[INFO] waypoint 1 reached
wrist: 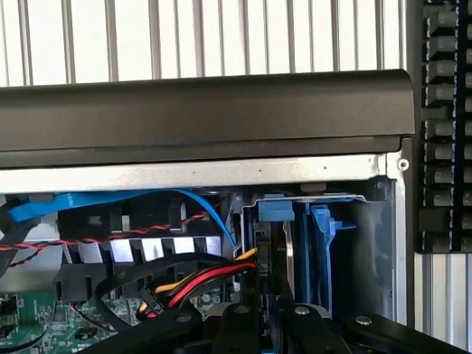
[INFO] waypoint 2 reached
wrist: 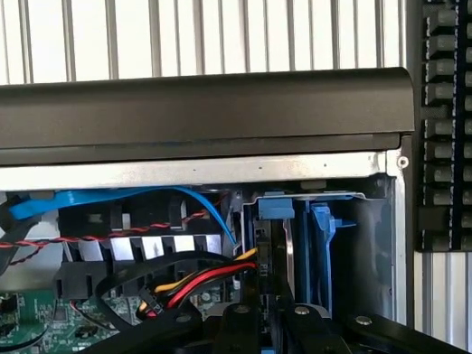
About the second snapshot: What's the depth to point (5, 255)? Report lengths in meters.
The z-distance from the camera to point (5, 255) is 0.181m.
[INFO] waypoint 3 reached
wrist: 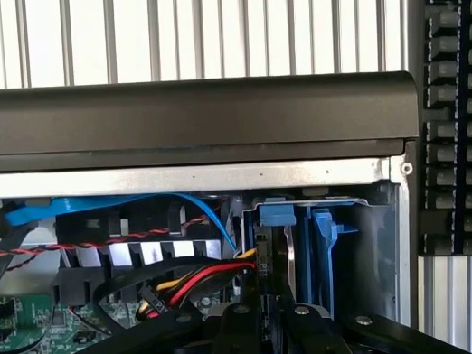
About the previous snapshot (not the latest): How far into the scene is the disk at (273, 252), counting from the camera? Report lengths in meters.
From where the picture was taken, the disk at (273, 252) is about 0.174m away.
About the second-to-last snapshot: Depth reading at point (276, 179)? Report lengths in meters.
The camera depth at point (276, 179) is 0.154m.
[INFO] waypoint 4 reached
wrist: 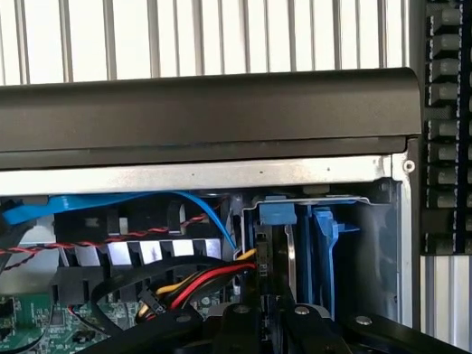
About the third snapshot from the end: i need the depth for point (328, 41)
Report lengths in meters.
The depth of point (328, 41) is 0.330m.
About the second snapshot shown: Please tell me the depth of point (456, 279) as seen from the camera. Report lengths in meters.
The camera is separated from point (456, 279) by 0.331m.
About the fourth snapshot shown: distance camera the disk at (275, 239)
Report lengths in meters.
The disk at (275, 239) is at a depth of 0.169m.
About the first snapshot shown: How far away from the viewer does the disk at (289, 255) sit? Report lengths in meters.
The camera's distance to the disk at (289, 255) comes out to 0.175m.
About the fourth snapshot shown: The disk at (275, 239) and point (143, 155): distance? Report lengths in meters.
The estimated distance from point (143, 155) to the disk at (275, 239) is 0.073m.
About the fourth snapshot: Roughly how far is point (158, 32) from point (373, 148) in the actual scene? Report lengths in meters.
Straight-line distance, point (158, 32) to point (373, 148): 0.250m.
